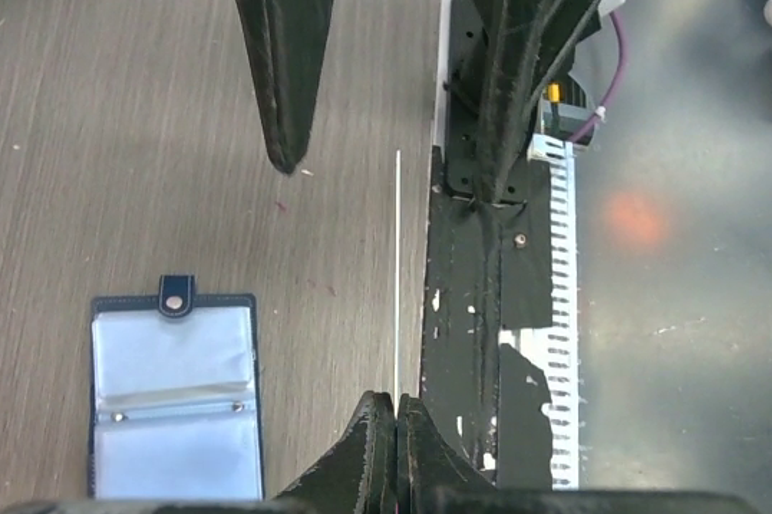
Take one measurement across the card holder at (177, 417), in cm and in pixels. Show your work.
Physical size ≈ 10.0 cm
Opposite edges: (92, 388), (257, 388)
Size in pixels = 257 − 92 = 165 px
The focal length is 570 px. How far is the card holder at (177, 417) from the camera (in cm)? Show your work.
Distance from the camera = focal length × physical size / size in pixels = 570 × 10.0 / 165 = 34.5 cm
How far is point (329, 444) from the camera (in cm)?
38.4
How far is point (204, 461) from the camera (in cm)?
35.5
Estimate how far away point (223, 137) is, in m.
0.412
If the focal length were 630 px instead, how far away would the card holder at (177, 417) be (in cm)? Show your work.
Distance from the camera = focal length × physical size / size in pixels = 630 × 10.0 / 165 = 38.2 cm
